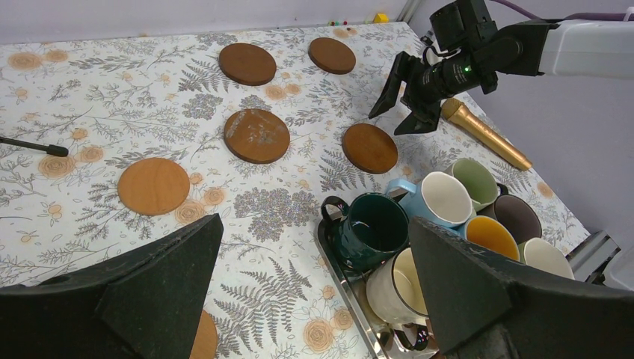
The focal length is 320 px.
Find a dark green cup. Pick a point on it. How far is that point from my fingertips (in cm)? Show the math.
Where the fingertips would meet: at (313, 223), depth ≈ 14.9 cm
Dark green cup: at (383, 221), depth ≈ 47.5 cm
Ahead = object depth - fingertip depth = 47.5 - 14.9 = 32.6 cm
Right of the fingertips ≈ 9.9 cm
Down from the fingertips ≈ 3.7 cm
Straight-line distance = √(ahead² + right² + down²) = √(32.6² + 9.9² + 3.7²) = 34.3 cm
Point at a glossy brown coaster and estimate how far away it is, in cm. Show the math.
Pixel: (256, 131)
Opposite edges: (224, 136), (289, 136)
Size in the image = 289 - 224 = 65 px
Actual size ≈ 10.8 cm
Distance = focal length · actual size / size in the image = 320 · 10.8 / 65 = 53.2 cm
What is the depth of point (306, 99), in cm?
62.9
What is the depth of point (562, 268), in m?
0.445
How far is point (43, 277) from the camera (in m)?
0.356
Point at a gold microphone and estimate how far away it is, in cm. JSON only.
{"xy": [456, 112], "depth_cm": 70.1}
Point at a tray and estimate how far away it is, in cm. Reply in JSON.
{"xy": [377, 340], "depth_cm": 42.4}
